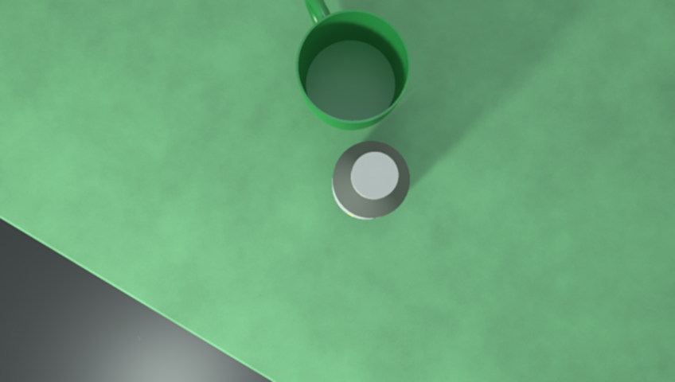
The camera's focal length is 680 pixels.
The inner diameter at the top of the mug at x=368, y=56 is 80 millimetres.
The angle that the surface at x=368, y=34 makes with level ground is 85°.
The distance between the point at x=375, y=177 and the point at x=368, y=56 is 155 millimetres.
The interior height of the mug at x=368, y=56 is 62 millimetres.
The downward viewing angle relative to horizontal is 87°.
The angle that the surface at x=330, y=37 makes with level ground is 85°.
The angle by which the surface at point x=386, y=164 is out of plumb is 90°.
